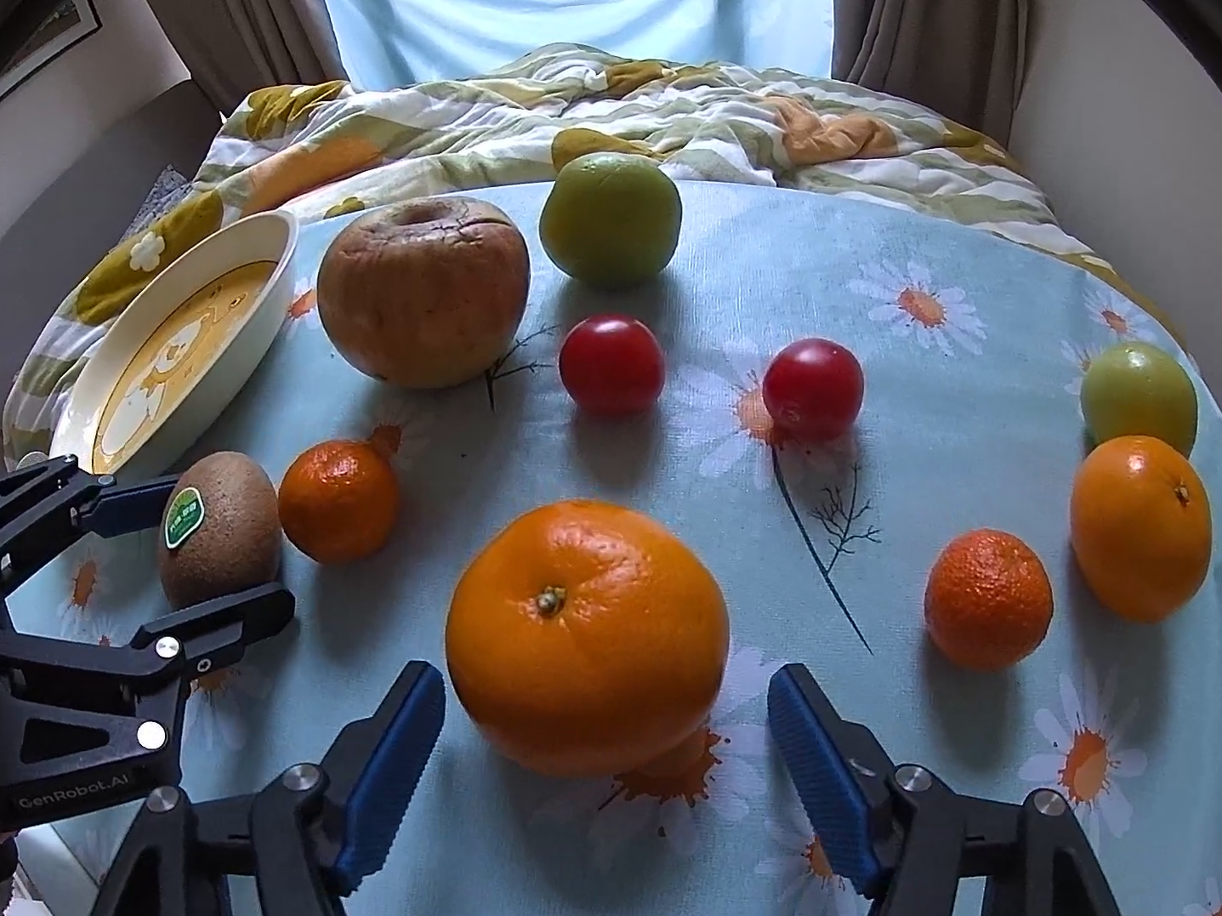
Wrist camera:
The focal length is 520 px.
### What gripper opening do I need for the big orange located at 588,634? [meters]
Approx. 0.05 m

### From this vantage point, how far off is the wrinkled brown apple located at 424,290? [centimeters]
Approx. 13 cm

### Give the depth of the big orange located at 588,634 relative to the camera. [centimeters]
Approx. 9 cm

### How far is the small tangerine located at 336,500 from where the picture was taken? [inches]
Approx. 5 in

